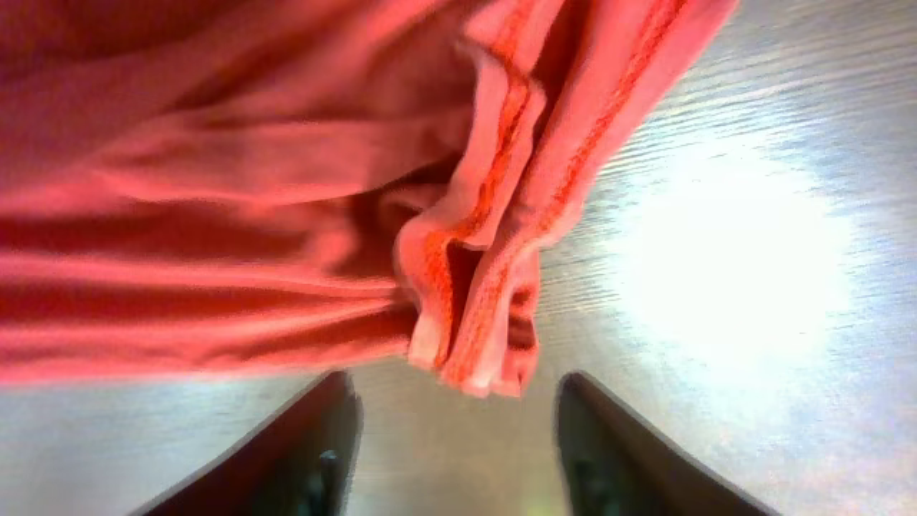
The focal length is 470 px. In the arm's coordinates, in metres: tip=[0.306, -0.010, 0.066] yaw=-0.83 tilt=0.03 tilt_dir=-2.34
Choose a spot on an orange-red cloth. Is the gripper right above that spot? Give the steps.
Orange-red cloth: pixel (297, 166)
Spot straight below the gripper: (454, 277)
Error right in the picture ≈ -0.048 m
Error up in the picture ≈ 0.035 m
Picture right, in the arm's axes = (cos(yaw), sin(yaw)) = (cos(-0.83), sin(-0.83)) = (0.675, -0.738)
Picture up, in the arm's axes = (-sin(yaw), cos(yaw)) = (0.738, 0.675)
Move = error right · picture right + error up · picture up = -0.048 · (0.675, -0.738) + 0.035 · (0.738, 0.675) = (-0.007, 0.059) m
Goal = tip + move = (0.306, -0.010) + (-0.007, 0.059) = (0.299, 0.049) m
Distance to move = √((-0.007)² + 0.059²) = 0.059 m
Lined up (within 0.02 m)? 0.059 ≥ 0.02, so no
